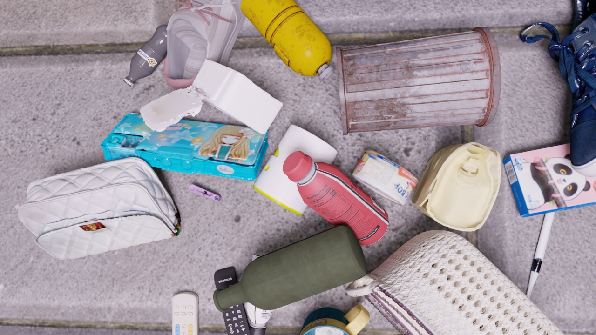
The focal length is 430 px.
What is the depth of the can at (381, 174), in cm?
59.8
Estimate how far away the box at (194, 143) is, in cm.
62.9
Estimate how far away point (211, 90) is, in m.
0.532
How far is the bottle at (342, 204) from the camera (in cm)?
56.7
